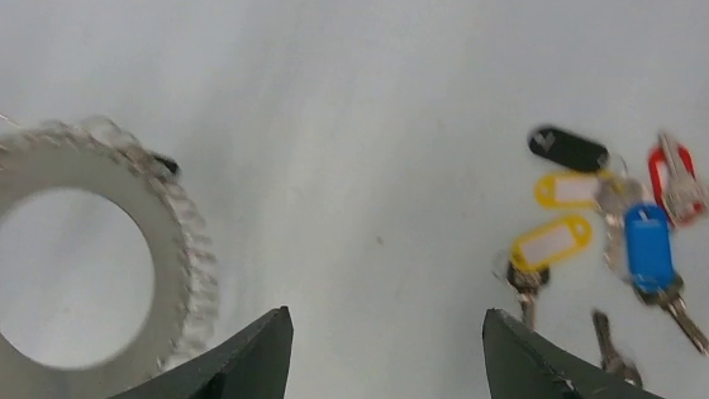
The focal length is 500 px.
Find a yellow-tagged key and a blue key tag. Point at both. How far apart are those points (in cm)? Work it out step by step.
Yellow-tagged key: at (564, 237), depth ≈ 28.9 cm
Blue key tag: at (647, 246), depth ≈ 27.0 cm
Gap across the image ≈ 4.0 cm
Depth gap = 28.9 - 27.0 = 1.9 cm
Distance = sqrt(gap across the image^2 + depth gap^2) = sqrt(4.0^2 + 1.9^2) = 4.4 cm
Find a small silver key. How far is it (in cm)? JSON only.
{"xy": [667, 298], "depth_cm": 26.9}
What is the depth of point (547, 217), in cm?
29.6
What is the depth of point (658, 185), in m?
0.279
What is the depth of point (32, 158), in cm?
23.0
